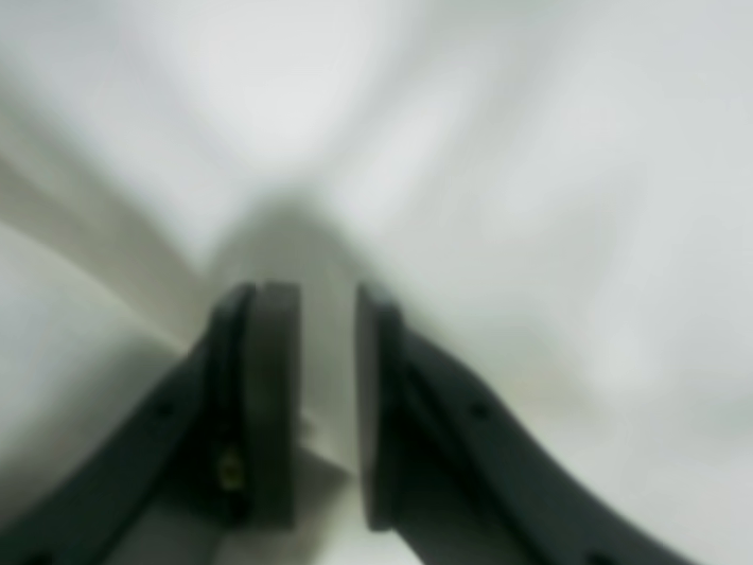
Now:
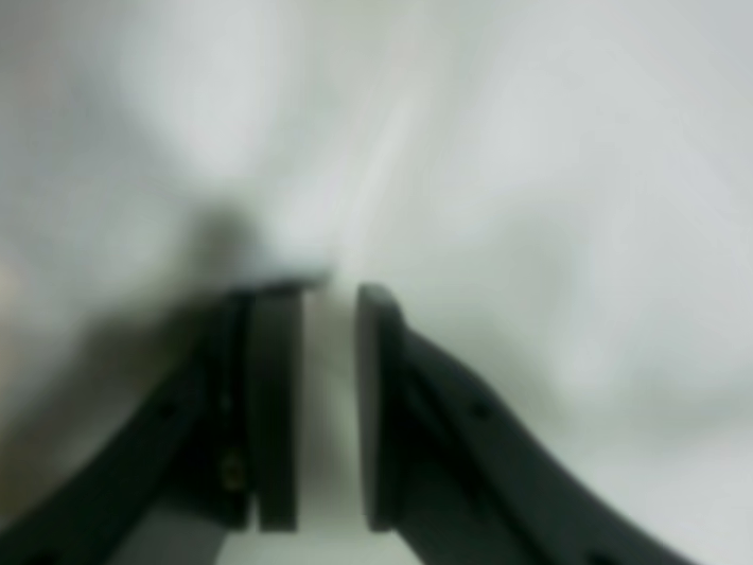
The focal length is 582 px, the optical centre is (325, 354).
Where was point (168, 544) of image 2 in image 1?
on the gripper
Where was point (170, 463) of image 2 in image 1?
on the gripper
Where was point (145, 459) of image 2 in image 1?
on the gripper
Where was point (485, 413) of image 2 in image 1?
on the gripper
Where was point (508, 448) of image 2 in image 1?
on the gripper
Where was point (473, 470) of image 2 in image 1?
on the gripper
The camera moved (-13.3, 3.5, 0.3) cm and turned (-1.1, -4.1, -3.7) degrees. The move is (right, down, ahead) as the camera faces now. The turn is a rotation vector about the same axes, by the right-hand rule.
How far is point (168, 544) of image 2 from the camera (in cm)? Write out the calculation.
Same point in image 1: it moves with the camera, so can't triangulate
Estimated depth ≈ 7.4 cm
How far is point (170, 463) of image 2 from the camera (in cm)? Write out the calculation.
Same point in image 1: it moves with the camera, so can't triangulate
Estimated depth ≈ 7.4 cm
